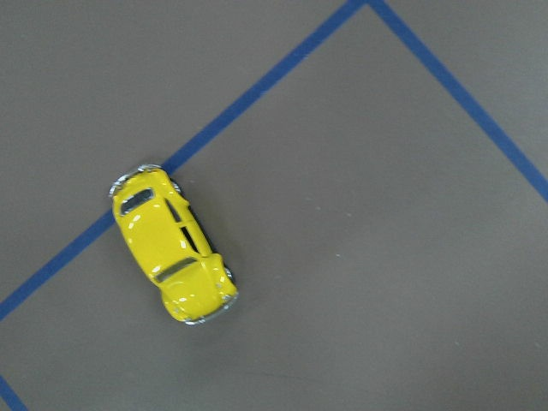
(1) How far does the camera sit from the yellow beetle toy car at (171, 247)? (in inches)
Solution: 9.4 in
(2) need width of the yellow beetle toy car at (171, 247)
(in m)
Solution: 0.044 m
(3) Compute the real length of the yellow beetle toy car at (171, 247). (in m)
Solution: 0.110 m
